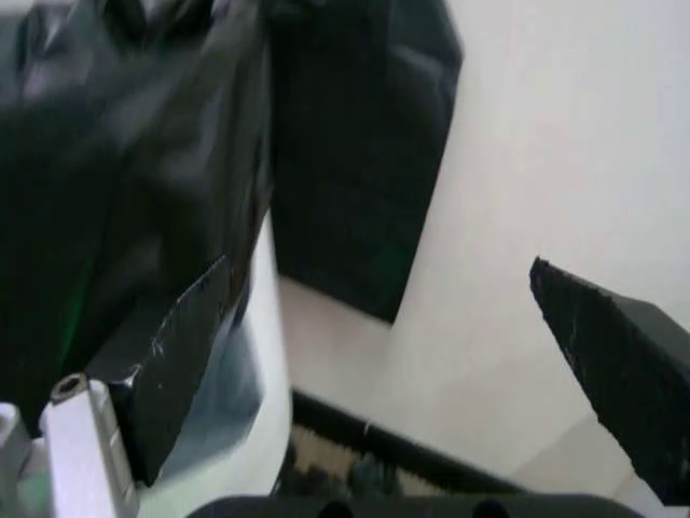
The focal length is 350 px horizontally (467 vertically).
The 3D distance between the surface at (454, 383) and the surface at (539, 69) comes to 12 inches.
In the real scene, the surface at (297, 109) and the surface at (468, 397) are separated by 15 inches, point to point.
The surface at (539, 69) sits 14 inches from the camera.
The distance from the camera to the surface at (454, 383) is 19 inches.
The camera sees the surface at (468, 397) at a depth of 20 inches.
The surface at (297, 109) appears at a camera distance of 15 inches.
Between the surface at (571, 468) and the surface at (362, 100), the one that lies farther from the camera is the surface at (571, 468).
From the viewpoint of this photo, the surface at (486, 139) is 15 inches away.
